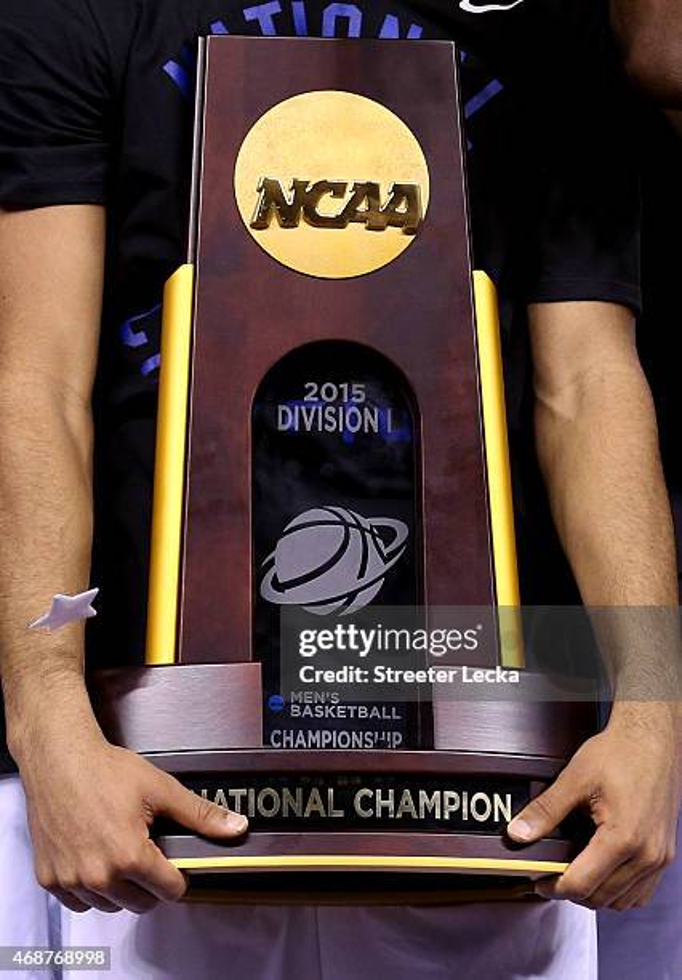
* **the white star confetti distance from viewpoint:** 1.76m
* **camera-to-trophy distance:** 1.88m
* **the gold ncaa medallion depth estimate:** 1.86m
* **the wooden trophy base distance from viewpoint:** 1.69m
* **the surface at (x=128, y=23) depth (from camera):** 1.96m
